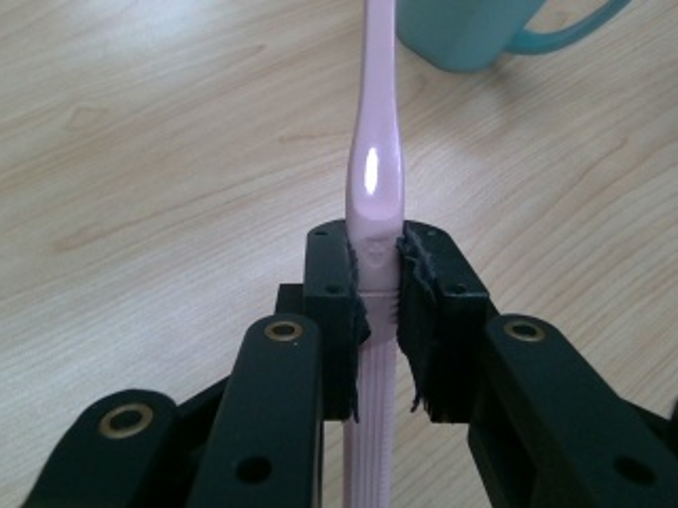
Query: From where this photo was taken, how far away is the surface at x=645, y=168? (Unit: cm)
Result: 28.0 cm
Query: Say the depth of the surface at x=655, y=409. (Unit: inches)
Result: 8.8 in
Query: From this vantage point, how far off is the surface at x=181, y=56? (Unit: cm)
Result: 24.4 cm
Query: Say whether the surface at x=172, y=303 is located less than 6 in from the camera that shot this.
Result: nope
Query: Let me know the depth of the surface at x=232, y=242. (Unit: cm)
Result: 21.3 cm
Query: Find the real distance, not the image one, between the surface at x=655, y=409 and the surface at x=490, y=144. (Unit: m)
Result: 0.158 m
